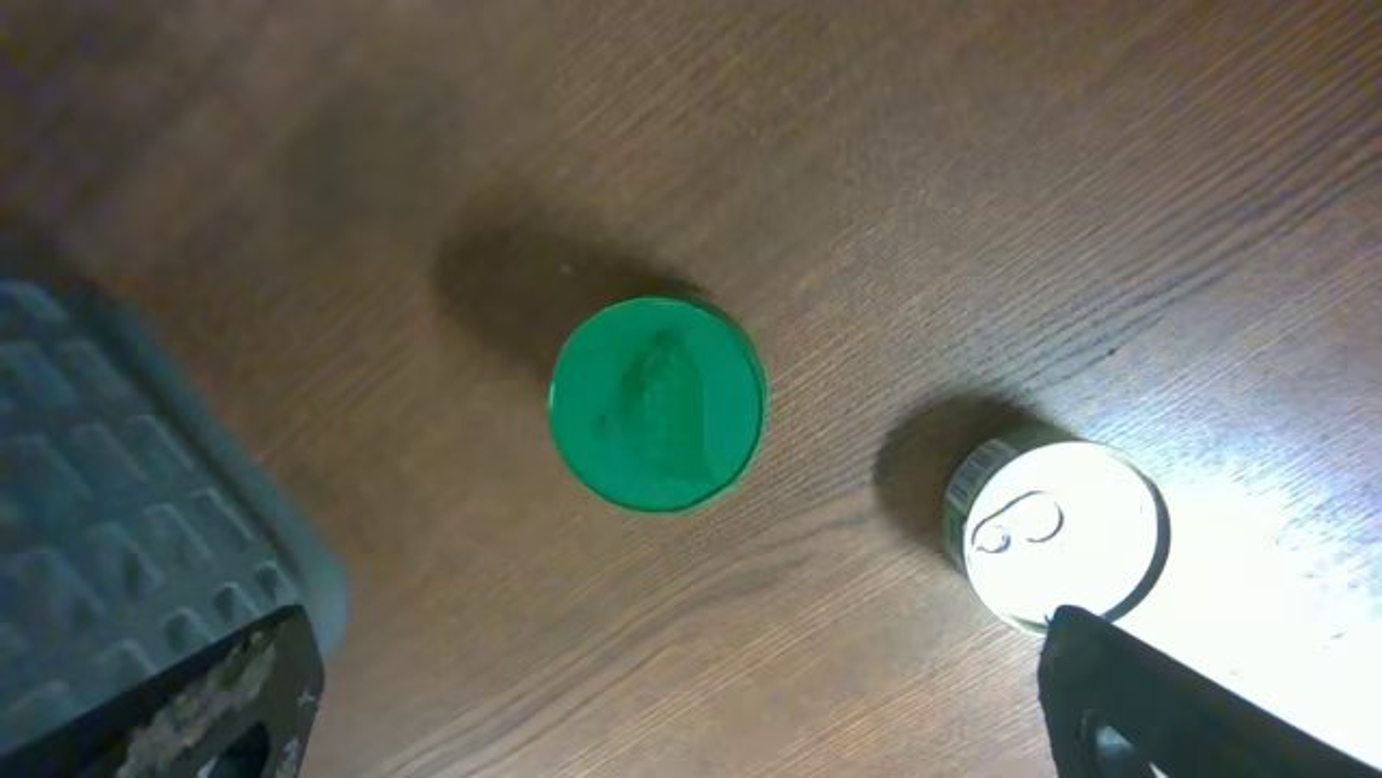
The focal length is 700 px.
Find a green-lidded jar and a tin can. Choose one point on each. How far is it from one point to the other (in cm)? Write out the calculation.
Green-lidded jar: at (655, 405), depth ≈ 20.9 cm
Tin can: at (1057, 530), depth ≈ 25.9 cm
Offset across the image ≈ 15.4 cm
Depth offset = 25.9 − 20.9 = 5.0 cm
Straight-line distance = √(offset across the image² + depth offset²) = √(15.4² + 5.0²) = 16.2 cm
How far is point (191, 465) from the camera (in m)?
0.270
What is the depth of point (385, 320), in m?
0.299
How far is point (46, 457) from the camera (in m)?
0.216
